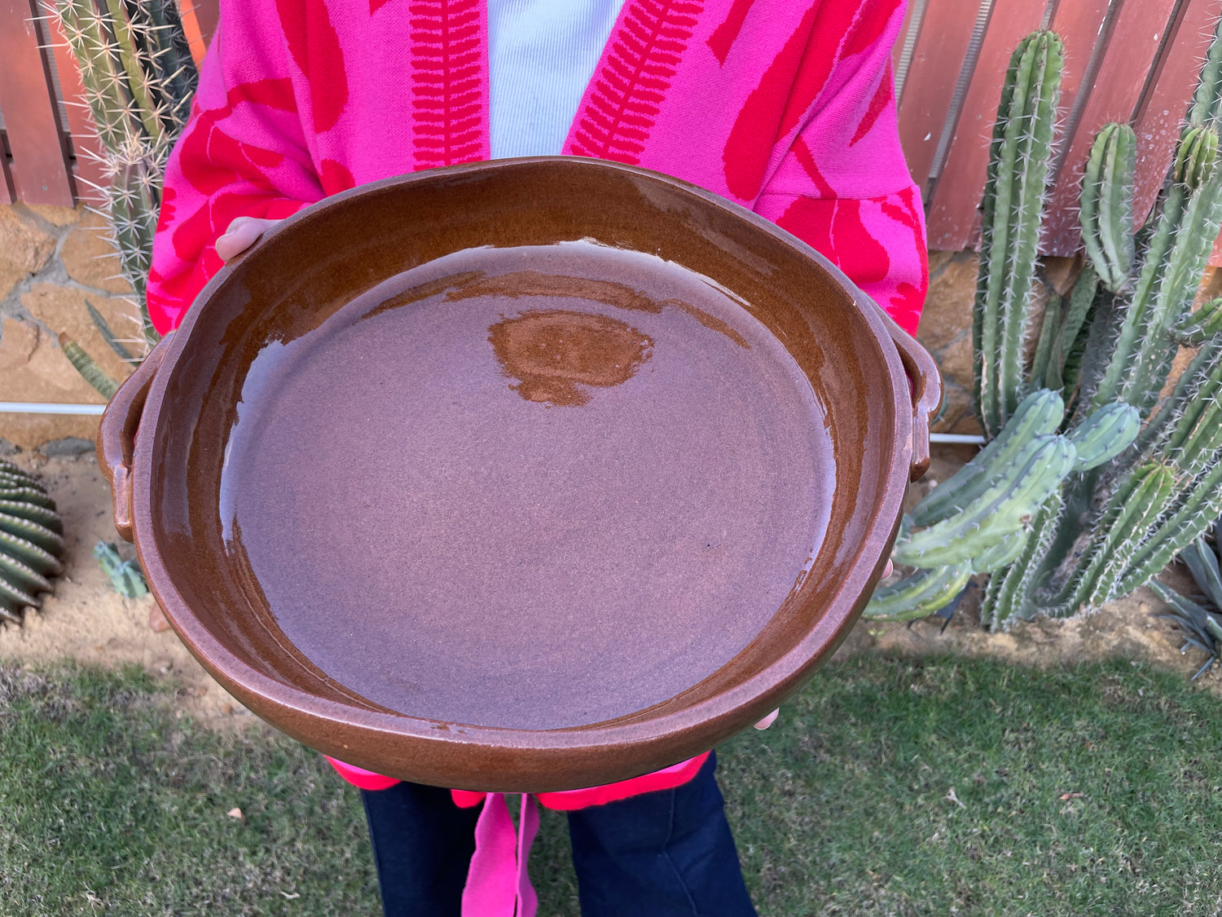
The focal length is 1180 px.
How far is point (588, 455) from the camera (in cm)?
62.5
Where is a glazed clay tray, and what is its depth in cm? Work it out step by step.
Pixel: (517, 471)
Edges: (120, 501), (926, 440)
Apparent size = sqrt((926 - 120)^2 + (501 - 440)^2) = 808 px
Actual size ≈ 41.1 cm
Distance from the camera = focal length * actual size / apparent size = 1180 * 41.1 / 808 = 60.0 cm
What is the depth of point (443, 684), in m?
0.557
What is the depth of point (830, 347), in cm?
61.7
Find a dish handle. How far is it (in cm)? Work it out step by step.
Pixel: (125, 435)
Edges: (120, 535), (166, 335)
Apparent size = sqrt((166 - 120)^2 + (535 - 335)^2) = 205 px
Actual size ≈ 9.7 cm
Distance from the camera = focal length * actual size / apparent size = 1180 * 9.7 / 205 = 55.8 cm
